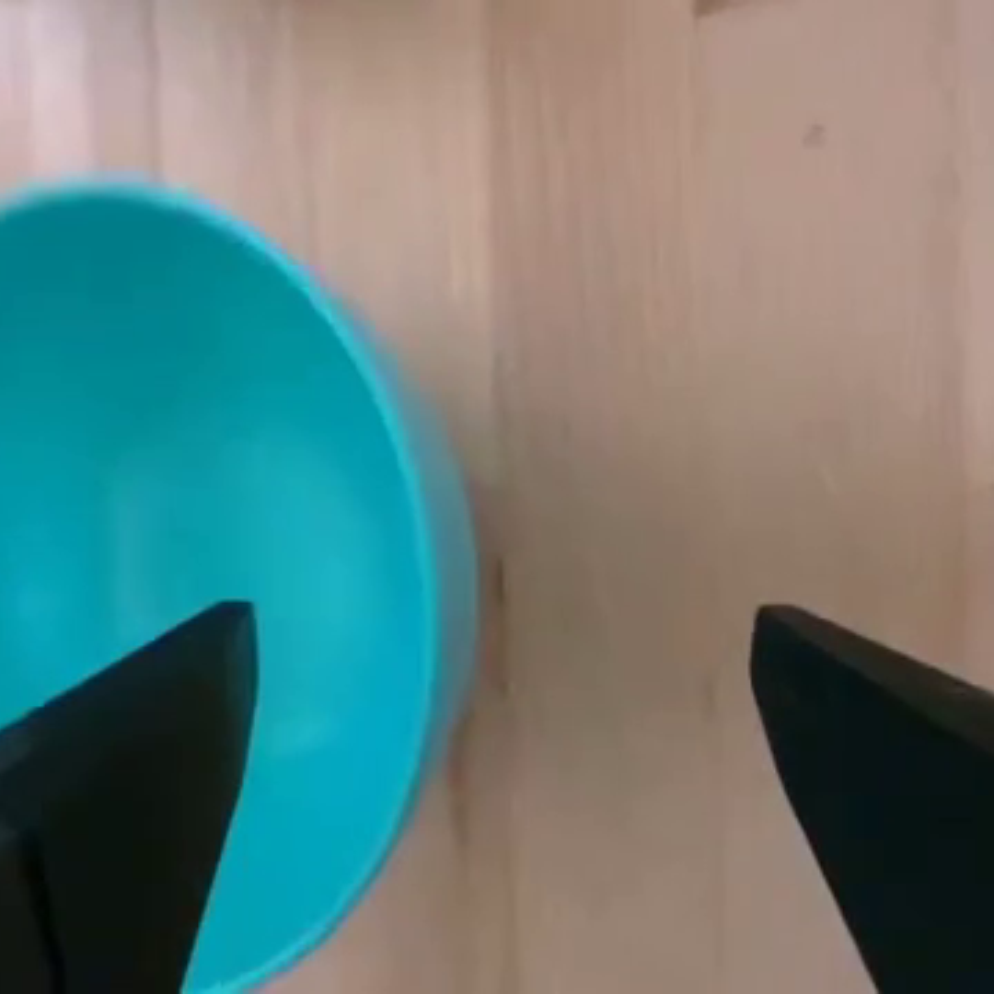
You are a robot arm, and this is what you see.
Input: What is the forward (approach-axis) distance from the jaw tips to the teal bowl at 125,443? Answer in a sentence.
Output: Along the tool axis, the teal bowl at 125,443 sits beyond the tool tip by 4.4 in.
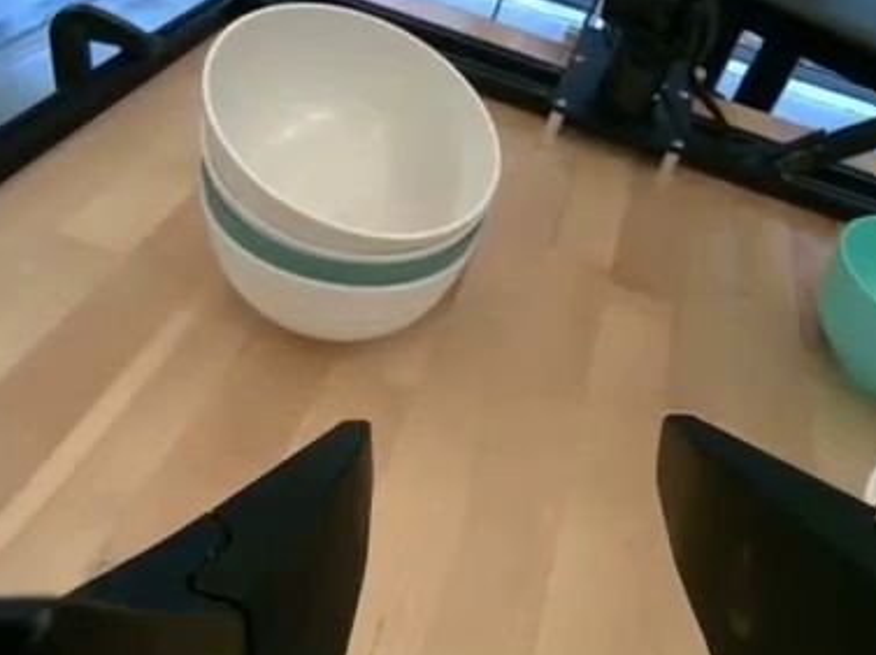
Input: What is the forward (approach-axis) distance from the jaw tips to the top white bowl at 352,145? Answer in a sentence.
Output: Along the tool axis, the top white bowl at 352,145 sits beyond the tool tip by 13.2 in.
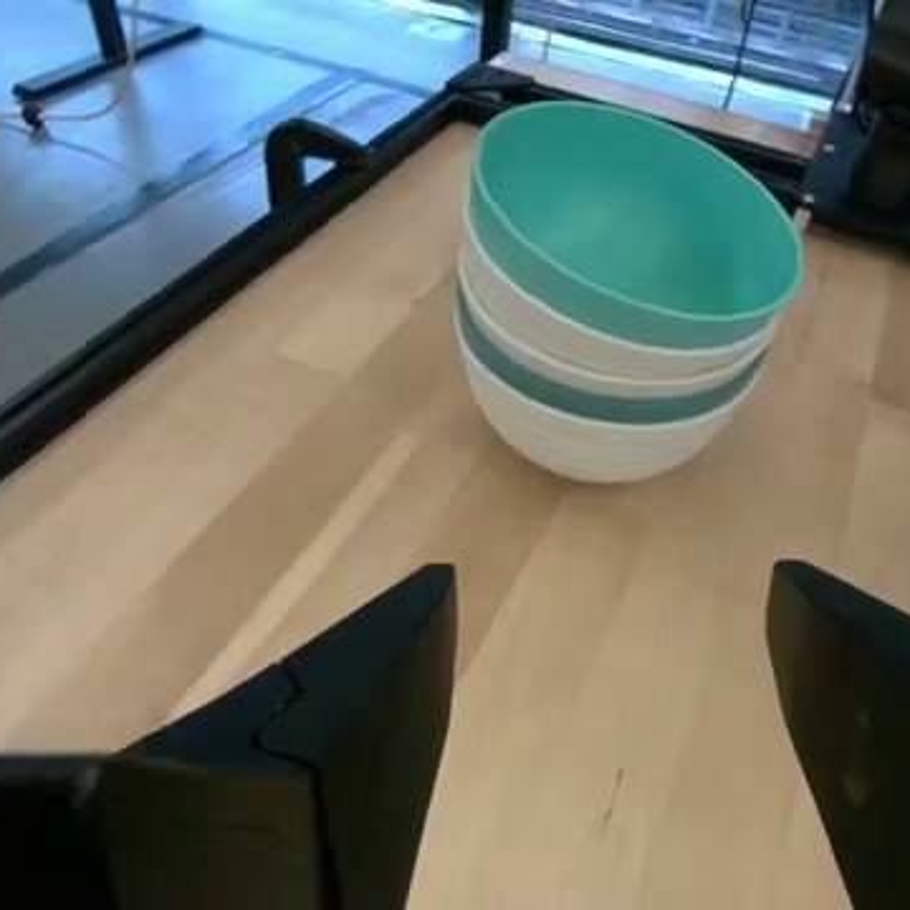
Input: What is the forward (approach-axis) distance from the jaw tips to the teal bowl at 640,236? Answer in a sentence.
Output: Along the tool axis, the teal bowl at 640,236 sits beyond the tool tip by 12.8 in.
